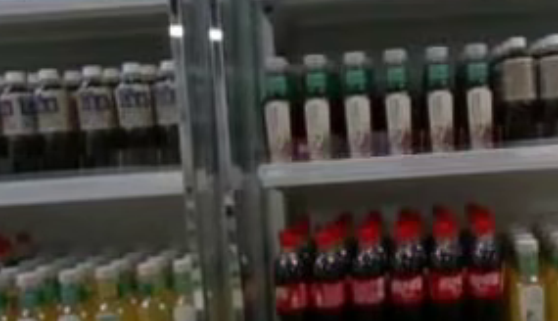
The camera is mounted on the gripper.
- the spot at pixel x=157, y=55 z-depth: 150.3 cm
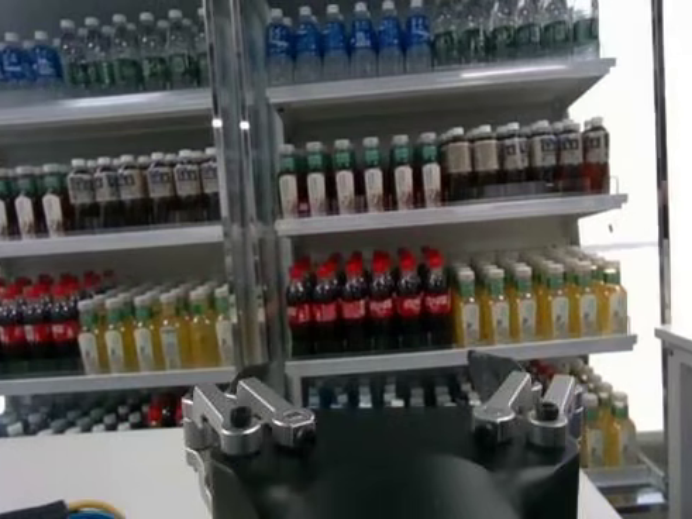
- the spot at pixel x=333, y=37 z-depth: 121.0 cm
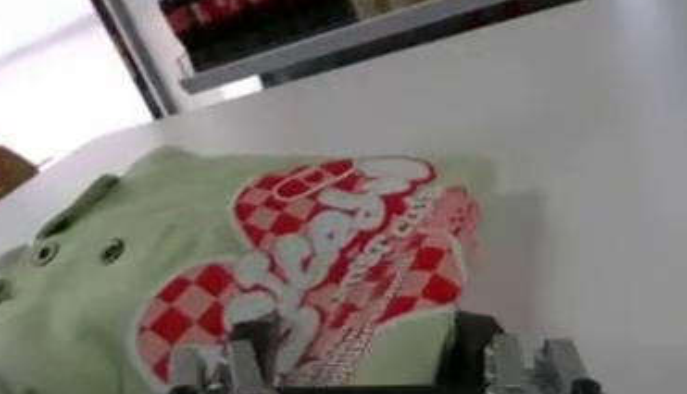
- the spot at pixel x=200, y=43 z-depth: 132.1 cm
